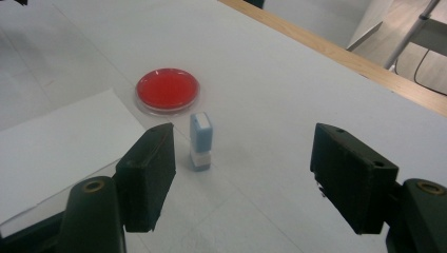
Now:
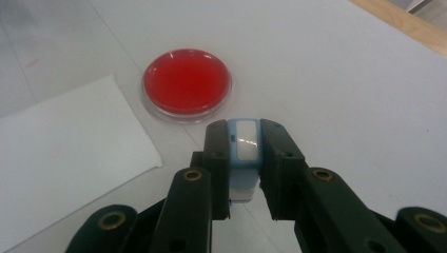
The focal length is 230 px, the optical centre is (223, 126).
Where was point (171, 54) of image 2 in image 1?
[156, 71]
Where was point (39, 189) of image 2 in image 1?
[64, 162]
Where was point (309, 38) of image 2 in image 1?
[256, 59]
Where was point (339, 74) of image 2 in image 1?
[277, 81]
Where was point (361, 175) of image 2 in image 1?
[291, 141]
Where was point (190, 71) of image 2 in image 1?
[170, 82]
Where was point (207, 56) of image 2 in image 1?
[183, 72]
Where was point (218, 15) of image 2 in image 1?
[189, 46]
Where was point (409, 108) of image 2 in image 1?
[325, 100]
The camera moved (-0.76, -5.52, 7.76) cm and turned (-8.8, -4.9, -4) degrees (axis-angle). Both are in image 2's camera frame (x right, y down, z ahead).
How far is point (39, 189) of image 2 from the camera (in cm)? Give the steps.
Same point in image 1: (64, 162)
Lens distortion: small
Without the rotation = (64, 162) rotated by (8.8, 4.9, 4) degrees = (92, 116)
Parallax in y = 116 - 189 = -73 px
Pixels from centre = 116 - 126 = -10 px
Depth = (focal length * move down - pixels from centre * move ahead) / parallax = (230 * (-5.52) - (-10) * 7.76) / (-73) = (-1269.6 - (-77.6)) / (-73) = -1192 / (-73) = 16.3 cm
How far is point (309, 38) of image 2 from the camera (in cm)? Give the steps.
Same point in image 1: (256, 59)
Lens distortion: small
Without the rotation = (256, 59) rotated by (8.8, 4.9, 4) degrees = (285, 20)
Parallax in x = 285 - 309 = -24 px
Pixels from centre = 285 - 223 = 62 px
Depth = (focal length * move right - pixels from centre * move ahead) / parallax = (230 * (-0.76) - 62 * 7.76) / (-24) = (-174.8 - 481.12) / (-24) = -655.92 / (-24) = 27.3 cm
